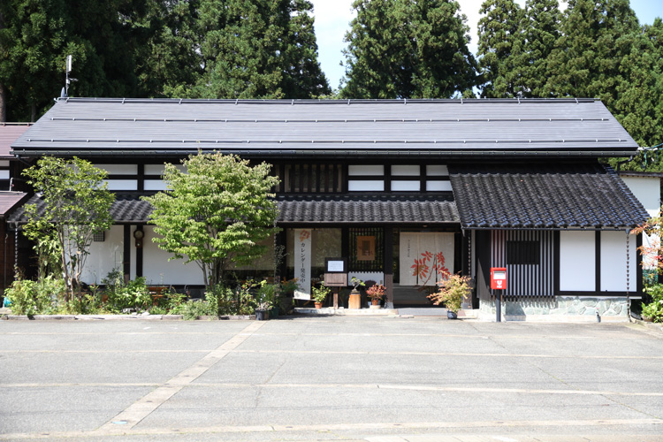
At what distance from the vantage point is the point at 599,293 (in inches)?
682

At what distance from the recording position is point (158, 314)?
16969mm

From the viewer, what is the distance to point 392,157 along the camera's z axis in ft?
63.4

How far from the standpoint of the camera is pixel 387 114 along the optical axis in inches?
864

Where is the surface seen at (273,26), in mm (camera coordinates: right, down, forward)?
(-3502, -11736, 39406)

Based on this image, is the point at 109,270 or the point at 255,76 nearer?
the point at 109,270

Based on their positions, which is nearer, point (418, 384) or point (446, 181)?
point (418, 384)

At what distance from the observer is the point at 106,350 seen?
1168 centimetres

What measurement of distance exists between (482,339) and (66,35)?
23.6 m

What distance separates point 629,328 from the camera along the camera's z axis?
15609 mm

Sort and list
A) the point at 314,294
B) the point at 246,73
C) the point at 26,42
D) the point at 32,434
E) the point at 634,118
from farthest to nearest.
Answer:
1. the point at 246,73
2. the point at 634,118
3. the point at 26,42
4. the point at 314,294
5. the point at 32,434

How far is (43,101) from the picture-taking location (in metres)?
29.9

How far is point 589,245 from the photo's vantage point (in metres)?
17.5

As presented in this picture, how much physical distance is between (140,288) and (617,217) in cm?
1268

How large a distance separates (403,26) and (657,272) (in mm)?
24243

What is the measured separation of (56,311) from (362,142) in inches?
386

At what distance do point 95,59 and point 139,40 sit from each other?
5.59 metres

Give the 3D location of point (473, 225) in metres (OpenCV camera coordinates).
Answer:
(3.63, 0.12, 16.69)

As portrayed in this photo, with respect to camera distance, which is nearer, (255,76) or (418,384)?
(418,384)

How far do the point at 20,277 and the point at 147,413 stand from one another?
12591mm

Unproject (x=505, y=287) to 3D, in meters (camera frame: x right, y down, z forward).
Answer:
(4.43, 1.70, 16.61)

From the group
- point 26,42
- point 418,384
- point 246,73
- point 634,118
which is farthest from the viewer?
point 246,73

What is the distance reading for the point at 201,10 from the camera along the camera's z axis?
45781 millimetres
